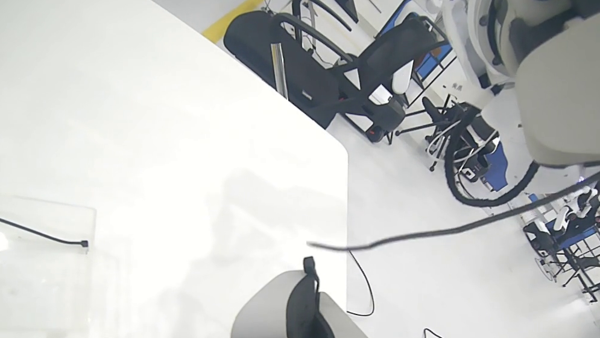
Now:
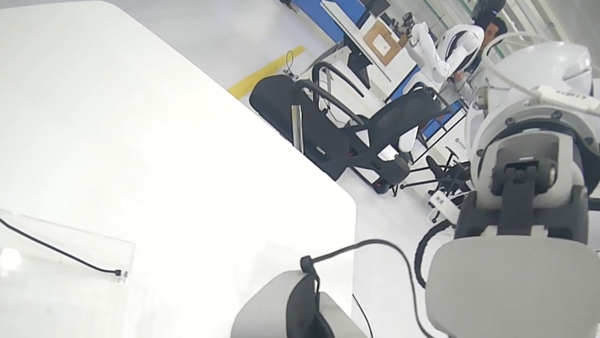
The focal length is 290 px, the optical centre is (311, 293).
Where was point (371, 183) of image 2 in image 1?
[364, 131]
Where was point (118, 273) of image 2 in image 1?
[85, 244]
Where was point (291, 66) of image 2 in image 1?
[270, 2]
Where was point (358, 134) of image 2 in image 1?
[347, 74]
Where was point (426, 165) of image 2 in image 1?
[422, 108]
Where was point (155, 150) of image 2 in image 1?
[115, 102]
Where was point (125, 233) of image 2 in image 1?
[89, 199]
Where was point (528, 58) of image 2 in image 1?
out of view
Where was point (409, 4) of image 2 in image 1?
out of view
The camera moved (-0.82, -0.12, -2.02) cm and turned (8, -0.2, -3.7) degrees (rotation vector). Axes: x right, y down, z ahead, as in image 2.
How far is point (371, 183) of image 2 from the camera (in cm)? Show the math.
In image 1: (364, 131)
Lens distortion: small
With the camera's turn undone = (364, 131) rotated by (-8, 0.2, 3.7) degrees = (370, 184)
Parallax in x = 370 − 371 = -1 px, too small to triangulate
Depth ≈ 294.5 cm
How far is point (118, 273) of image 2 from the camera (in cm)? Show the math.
In image 1: (85, 244)
Lens distortion: too large to triangulate
Depth ≈ 25.0 cm
